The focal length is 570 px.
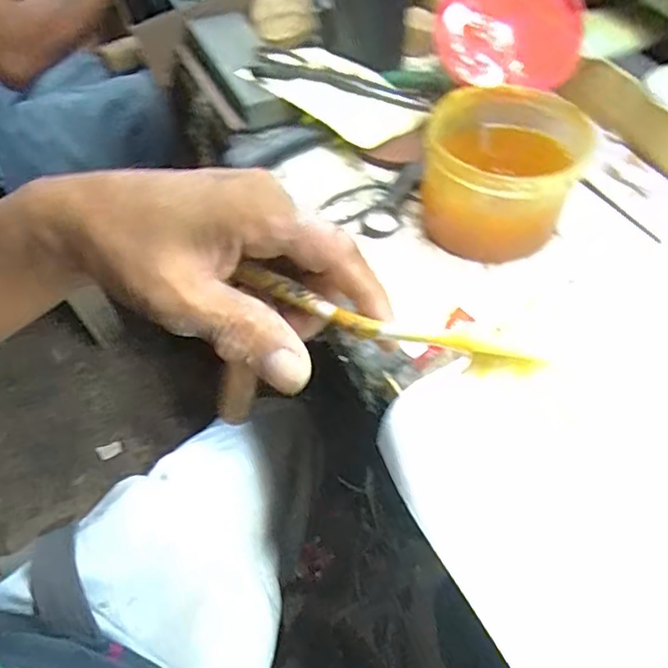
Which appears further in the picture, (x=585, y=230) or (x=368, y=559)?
(x=368, y=559)

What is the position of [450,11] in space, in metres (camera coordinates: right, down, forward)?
(0.096, -0.268, 0.472)

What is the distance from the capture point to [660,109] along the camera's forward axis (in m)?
0.446

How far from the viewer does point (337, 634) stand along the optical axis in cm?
93.8

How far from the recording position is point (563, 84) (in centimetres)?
47.9

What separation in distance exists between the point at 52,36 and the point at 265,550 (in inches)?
31.19

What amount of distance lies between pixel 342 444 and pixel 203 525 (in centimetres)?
55.9

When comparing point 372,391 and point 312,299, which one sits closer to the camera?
point 312,299

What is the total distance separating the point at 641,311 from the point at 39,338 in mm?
1205

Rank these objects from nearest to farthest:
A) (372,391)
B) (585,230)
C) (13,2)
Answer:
(372,391)
(585,230)
(13,2)

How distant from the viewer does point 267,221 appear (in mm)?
227

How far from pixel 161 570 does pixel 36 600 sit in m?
0.094

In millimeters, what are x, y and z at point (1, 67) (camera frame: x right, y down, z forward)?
(-503, -403, 860)

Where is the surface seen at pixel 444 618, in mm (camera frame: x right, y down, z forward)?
(178, 459, 918)

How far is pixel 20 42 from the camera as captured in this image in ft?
2.727

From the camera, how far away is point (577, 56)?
1.535 ft

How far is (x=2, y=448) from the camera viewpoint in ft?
3.994

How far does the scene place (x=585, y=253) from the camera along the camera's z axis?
0.445m

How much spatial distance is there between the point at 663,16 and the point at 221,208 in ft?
1.720

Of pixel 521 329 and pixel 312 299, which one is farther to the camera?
pixel 521 329

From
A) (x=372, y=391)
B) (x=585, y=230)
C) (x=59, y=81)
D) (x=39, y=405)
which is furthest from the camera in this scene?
(x=39, y=405)

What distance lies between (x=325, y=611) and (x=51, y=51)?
0.987m

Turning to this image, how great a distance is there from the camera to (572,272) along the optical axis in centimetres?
43.7
